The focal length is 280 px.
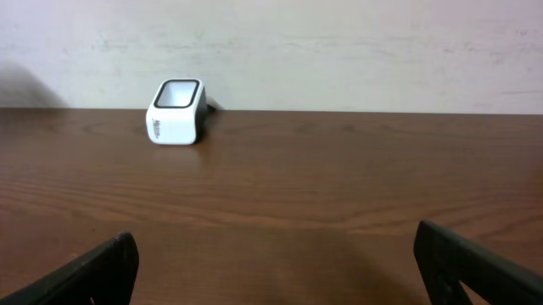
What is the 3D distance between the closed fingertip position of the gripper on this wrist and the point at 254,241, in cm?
21.9

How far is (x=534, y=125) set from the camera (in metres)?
0.525

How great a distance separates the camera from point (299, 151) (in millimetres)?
465

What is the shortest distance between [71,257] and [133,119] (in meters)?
0.368

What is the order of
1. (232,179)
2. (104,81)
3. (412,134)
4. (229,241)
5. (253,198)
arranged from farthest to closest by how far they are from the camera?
(104,81) → (412,134) → (232,179) → (253,198) → (229,241)

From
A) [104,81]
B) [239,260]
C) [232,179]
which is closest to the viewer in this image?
[239,260]

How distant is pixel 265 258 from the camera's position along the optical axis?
11.15 inches

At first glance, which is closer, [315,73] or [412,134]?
[412,134]

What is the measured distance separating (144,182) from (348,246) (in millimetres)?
292

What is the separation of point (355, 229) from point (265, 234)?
10.2 cm

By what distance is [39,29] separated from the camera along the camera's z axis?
1.864 feet

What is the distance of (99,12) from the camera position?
53.9 cm

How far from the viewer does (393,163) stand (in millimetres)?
428

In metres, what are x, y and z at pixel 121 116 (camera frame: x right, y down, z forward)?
(-0.326, -0.077, 0.607)

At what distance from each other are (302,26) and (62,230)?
48.9 cm

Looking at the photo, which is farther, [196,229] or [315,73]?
[315,73]

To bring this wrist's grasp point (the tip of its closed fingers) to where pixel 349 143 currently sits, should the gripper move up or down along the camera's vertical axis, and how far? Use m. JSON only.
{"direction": "up", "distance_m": 0.048}

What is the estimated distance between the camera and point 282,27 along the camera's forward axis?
0.519 metres

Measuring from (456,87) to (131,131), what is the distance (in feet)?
2.134

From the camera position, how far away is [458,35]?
49.5 cm

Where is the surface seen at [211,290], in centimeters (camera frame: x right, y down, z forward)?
(-5.3, 13.0, 25.6)

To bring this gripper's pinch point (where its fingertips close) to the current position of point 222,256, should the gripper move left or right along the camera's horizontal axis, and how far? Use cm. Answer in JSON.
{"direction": "left", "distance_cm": 4.8}

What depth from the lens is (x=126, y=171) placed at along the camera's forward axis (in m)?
0.425

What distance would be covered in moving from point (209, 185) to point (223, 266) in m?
0.136

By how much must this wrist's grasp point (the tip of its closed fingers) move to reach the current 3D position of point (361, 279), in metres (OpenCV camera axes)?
(0.088, 0.087, 0.166)

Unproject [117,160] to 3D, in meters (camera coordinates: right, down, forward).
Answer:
(-0.250, 0.015, 0.452)

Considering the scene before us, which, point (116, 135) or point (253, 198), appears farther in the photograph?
point (116, 135)
